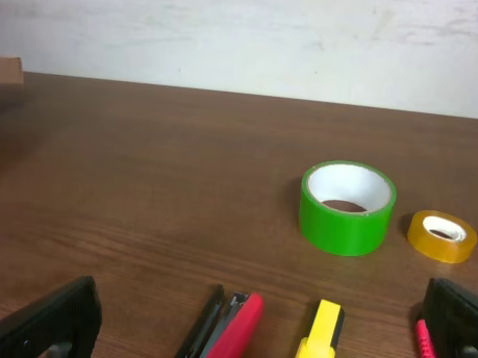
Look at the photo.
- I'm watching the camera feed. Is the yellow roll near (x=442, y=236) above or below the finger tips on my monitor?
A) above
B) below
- A
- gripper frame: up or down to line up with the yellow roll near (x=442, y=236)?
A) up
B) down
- B
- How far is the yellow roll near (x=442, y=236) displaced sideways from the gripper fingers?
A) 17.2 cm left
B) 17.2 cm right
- B
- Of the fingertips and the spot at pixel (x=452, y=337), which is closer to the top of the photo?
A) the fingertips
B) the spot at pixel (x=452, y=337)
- A
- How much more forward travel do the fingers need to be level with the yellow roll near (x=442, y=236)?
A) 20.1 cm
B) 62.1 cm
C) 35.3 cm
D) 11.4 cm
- A
